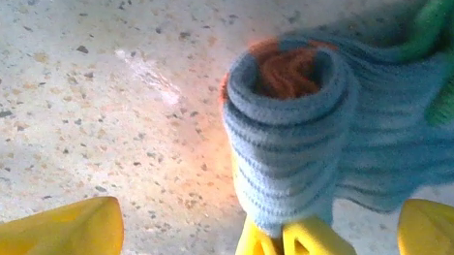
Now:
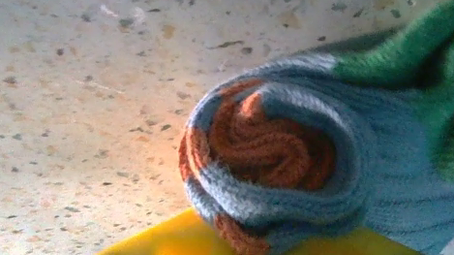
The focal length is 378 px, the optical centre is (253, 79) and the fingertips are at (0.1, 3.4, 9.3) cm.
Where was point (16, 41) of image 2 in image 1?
[104, 45]
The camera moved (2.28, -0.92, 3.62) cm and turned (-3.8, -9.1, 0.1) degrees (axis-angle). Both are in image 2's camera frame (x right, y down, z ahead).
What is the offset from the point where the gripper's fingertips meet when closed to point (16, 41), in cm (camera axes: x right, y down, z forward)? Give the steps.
In image 1: (104, 45)
Lens distortion: small
With the camera's turn undone = (104, 45) rotated by (3.8, 9.1, -0.1) degrees = (169, 22)
Shift in x = 169 - 16 = 153 px
Pixels from centre = 169 - 253 = -84 px
Depth = (focal length · move right - pixels from centre · move ahead) / shift = (378 · 2.28 - (-84) · 3.62) / 153 = (861.84 - (-304.08)) / 153 = 1165.92 / 153 = 7.6 cm
Right of the camera = (x - centre x) · depth / focal length = (16 - 253) · 7.6 / 378 = -4.8 cm
Down from the camera = (y - centre y) · depth / focal length = (41 - 79) · 7.6 / 378 = -0.8 cm
From the fingertips = (right, down, depth) - fingertips = (-4.8, -0.8, 7.6) - (0.1, 3.4, 9.3) = (-4.9, -4.2, -1.7) cm
Would the fingertips close on that exact spot? no
